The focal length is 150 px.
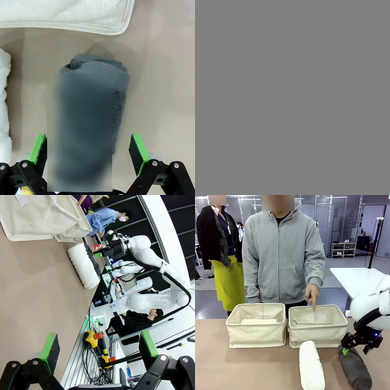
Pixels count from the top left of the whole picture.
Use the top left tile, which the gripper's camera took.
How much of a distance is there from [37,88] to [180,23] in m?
0.241

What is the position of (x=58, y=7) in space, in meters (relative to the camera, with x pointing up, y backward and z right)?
(0.084, -0.116, -0.036)

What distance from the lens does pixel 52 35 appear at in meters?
0.199

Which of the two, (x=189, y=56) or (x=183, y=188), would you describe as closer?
(x=183, y=188)

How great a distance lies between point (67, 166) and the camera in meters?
0.096

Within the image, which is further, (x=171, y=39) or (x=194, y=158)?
(x=194, y=158)

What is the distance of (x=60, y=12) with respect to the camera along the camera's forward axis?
4.98 inches

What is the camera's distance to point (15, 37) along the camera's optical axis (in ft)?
0.670

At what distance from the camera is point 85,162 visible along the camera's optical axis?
98 millimetres

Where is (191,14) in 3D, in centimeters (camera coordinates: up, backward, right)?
(12.8, -16.8, 14.5)

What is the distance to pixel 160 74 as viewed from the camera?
196 mm

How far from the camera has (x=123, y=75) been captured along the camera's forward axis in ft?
0.506

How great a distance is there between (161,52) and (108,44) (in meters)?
0.075

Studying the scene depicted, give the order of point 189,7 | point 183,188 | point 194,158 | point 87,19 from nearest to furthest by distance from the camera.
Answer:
point 183,188 < point 87,19 < point 189,7 < point 194,158

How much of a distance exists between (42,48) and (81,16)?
0.338 ft

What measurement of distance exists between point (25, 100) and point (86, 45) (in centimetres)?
13.3

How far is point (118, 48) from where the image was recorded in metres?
0.194

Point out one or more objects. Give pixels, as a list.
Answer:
- dark grey rolled terry towel (92,101)
